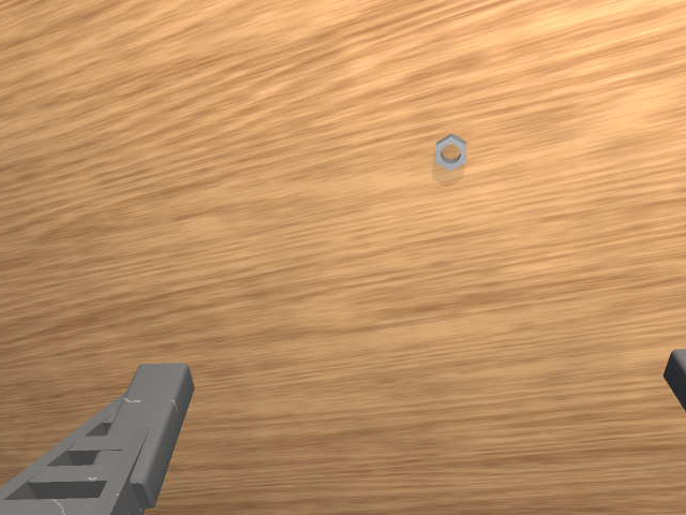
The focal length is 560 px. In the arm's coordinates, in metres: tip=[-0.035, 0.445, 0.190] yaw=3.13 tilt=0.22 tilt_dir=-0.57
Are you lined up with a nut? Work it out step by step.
Nut: at (446, 161)
Where the gripper would land: (464, 94)
Error right in the picture ≈ -0.010 m
Error up in the picture ≈ -0.041 m
Picture right, in the arm's axes = (cos(yaw), sin(yaw)) = (cos(3.13), sin(3.13)) = (-1.000, 0.012)
Picture up, in the arm's axes = (-sin(yaw), cos(yaw)) = (-0.012, -1.000)
Move = error right × picture right + error up × picture up = -0.010 × (-1.000, 0.012) + (-0.041) × (-0.012, -1.000) = (0.010, 0.041) m
Goal = tip + move = (-0.035, 0.445) + (0.010, 0.041) = (-0.025, 0.486) m
Distance to move = √(0.010² + 0.041²) = 0.042 m
Lined up (within 0.02 m)? 0.042 ≥ 0.02, so no
